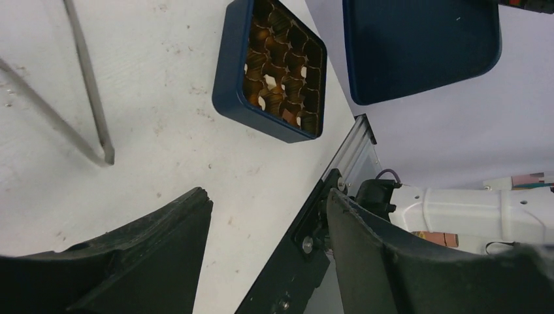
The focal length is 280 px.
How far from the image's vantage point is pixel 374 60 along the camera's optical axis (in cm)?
39.5

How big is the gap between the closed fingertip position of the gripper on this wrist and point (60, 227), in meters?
0.22

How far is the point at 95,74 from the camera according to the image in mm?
283

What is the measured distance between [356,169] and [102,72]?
552mm

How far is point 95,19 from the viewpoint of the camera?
28.8 centimetres

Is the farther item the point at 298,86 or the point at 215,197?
the point at 298,86

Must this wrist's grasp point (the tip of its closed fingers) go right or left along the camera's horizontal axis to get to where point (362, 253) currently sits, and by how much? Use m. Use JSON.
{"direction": "right", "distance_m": 0.031}

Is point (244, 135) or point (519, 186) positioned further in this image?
point (519, 186)

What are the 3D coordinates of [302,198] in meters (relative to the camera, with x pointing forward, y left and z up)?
(0.516, -0.049, -0.069)

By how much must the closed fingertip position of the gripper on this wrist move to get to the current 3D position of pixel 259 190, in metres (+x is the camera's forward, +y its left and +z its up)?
(0.288, 0.020, -0.028)

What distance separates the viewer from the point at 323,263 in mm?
545

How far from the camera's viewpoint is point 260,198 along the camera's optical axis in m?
0.44

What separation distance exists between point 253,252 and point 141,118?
9.46 inches

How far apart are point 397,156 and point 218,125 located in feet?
1.82

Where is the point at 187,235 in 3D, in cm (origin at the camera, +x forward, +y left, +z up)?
(11.2, 3.5, -3.0)

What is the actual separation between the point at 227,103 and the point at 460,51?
281 millimetres

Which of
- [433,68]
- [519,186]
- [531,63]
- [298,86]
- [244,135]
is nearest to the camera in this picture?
[433,68]

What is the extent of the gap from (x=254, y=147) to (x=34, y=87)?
0.27 meters

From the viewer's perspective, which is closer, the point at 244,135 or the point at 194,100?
the point at 194,100

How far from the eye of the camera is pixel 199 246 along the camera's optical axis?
128mm

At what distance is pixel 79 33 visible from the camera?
276mm

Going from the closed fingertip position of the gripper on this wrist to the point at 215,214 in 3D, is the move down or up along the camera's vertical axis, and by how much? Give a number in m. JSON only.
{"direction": "down", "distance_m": 0.054}

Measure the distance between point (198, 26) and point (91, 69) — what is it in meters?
0.16

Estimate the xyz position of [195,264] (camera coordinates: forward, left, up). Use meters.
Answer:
(0.121, 0.035, -0.045)

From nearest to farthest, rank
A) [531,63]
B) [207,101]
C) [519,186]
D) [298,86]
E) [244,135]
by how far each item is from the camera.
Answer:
[207,101] → [244,135] → [298,86] → [531,63] → [519,186]

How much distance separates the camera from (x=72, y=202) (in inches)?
10.27

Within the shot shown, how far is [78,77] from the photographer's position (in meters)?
0.27
